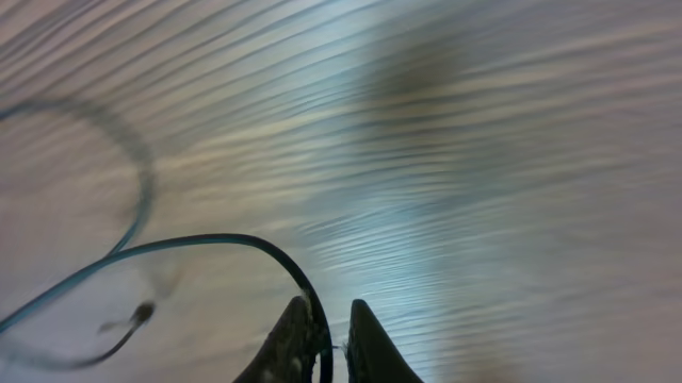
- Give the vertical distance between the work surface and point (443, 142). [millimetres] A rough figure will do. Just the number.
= 0
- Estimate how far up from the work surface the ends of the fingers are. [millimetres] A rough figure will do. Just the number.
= 134
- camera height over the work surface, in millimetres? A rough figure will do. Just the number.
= 204
